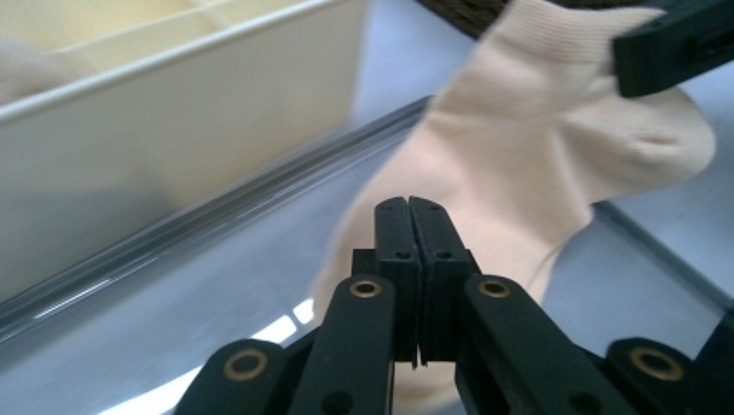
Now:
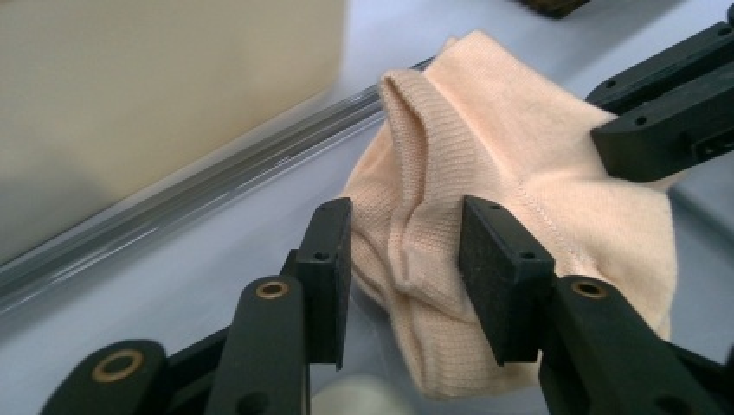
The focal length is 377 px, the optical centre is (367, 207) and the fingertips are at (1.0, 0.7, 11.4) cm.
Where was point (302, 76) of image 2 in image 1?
[324, 113]
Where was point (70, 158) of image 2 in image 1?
[155, 172]
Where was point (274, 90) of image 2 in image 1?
[303, 123]
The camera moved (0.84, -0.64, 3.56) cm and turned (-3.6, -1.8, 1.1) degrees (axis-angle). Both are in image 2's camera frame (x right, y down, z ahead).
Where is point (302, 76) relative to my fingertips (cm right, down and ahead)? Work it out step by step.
Same point in image 1: (324, 113)
Lens distortion: small
Without the rotation = (324, 113) rotated by (3.6, 1.8, -1.1) degrees = (333, 88)
Parallax in x = 333 − 302 = 31 px
Pixels from centre = 333 − 367 = -34 px
Depth = (focal length × move right − pixels from centre × move ahead) / parallax = (377 × 0.84 − (-34) × 3.56) / 31 = (316.68 − (-121.04)) / 31 = 437.72 / 31 = 14.1 cm
Right of the camera = (x − centre x) × depth / focal length = (302 − 367) × 14.1 / 377 = -2.4 cm
Down from the camera = (y − centre y) × depth / focal length = (76 − 207) × 14.1 / 377 = -4.9 cm
From the fingertips = (right, down, depth) − fingertips = (-2.4, -4.9, 14.1) − (1.0, 0.7, 11.4) = (-3.4, -5.6, 2.7) cm
Between the fingers? no
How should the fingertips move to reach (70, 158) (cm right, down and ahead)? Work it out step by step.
Same point in image 1: (155, 172)
Lens distortion: small
Without the rotation = (155, 172) rotated by (3.6, 1.8, -1.1) degrees = (168, 153)
Parallax in x = 168 − 70 = 98 px
Pixels from centre = 168 − 367 = -199 px
Depth = (focal length × move right − pixels from centre × move ahead) / parallax = (377 × 0.84 − (-199) × 3.56) / 98 = (316.68 − (-708.44)) / 98 = 1025.12 / 98 = 10.5 cm
Right of the camera = (x − centre x) × depth / focal length = (70 − 367) × 10.5 / 377 = -8.3 cm
Down from the camera = (y − centre y) × depth / focal length = (158 − 207) × 10.5 / 377 = -1.4 cm
From the fingertips = (right, down, depth) − fingertips = (-8.3, -1.4, 10.5) − (1.0, 0.7, 11.4) = (-9.3, -2.1, -0.9) cm
Between the fingers? no
